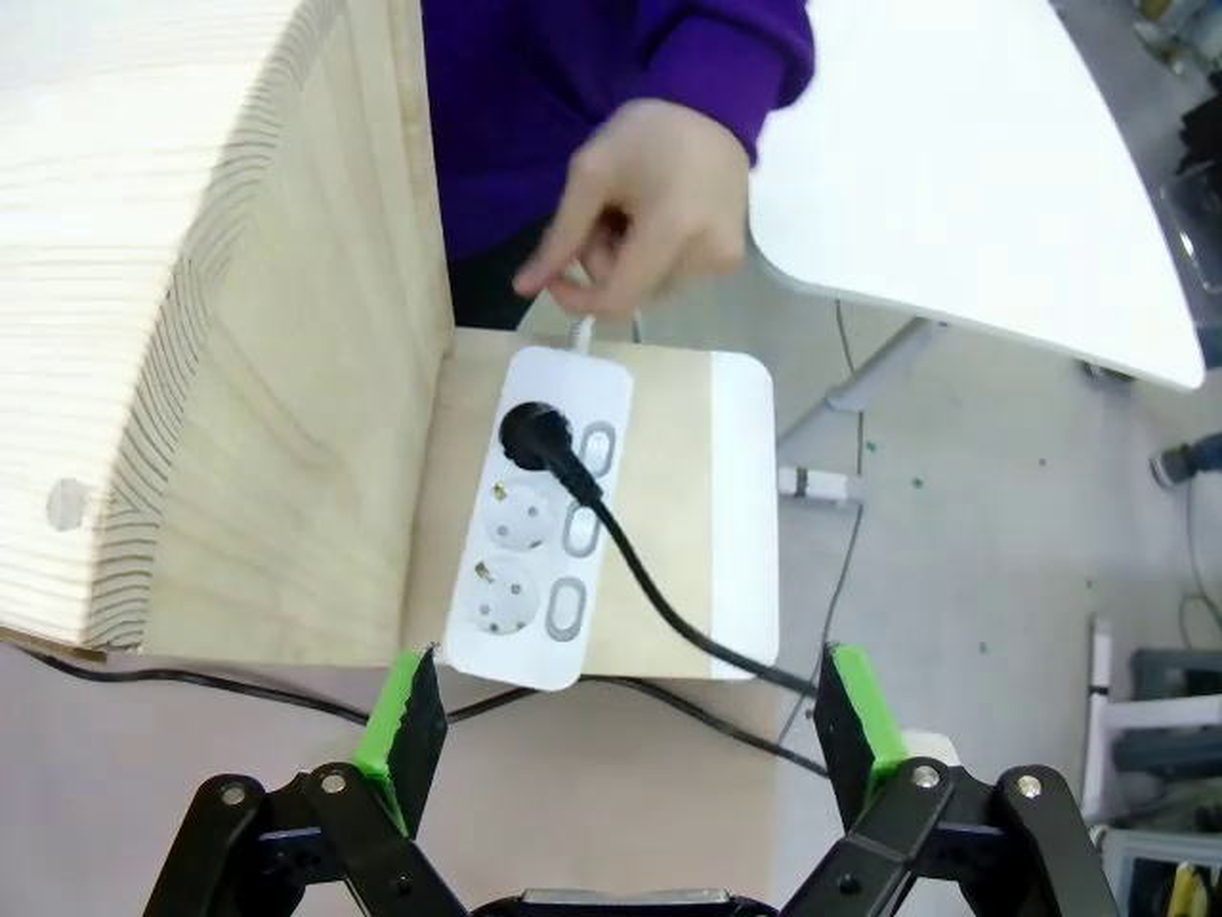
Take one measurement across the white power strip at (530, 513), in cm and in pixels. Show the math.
Physical size ≈ 6.2 cm
Edges: (476, 501), (601, 529)
Size in pixels = √((601 − 476)² + (529 − 501)²) = 128 px
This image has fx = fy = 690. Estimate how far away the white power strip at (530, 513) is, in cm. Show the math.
Distance = focal length × physical size ÷ size in pixels = 690 × 6.2 ÷ 128 = 33.4 cm
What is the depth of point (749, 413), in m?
0.420
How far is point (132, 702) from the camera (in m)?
0.360
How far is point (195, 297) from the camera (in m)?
0.099
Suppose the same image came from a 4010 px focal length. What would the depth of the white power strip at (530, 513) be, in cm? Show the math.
Distance = focal length × physical size ÷ size in pixels = 4010 × 6.2 ÷ 128 = 194.2 cm
